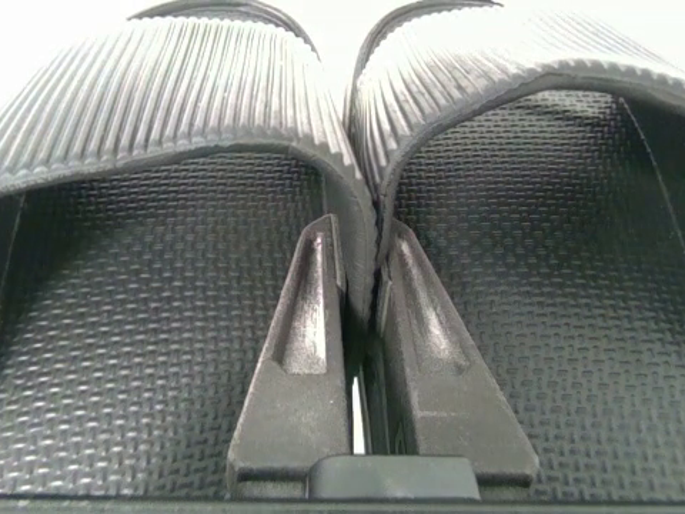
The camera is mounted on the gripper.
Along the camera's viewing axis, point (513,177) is 15 cm out.
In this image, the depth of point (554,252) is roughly 15 cm.
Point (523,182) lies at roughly 15 cm from the camera.
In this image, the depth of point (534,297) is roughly 14 cm.
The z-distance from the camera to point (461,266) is 15 cm.
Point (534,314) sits 14 cm from the camera.
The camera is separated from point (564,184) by 15 cm.
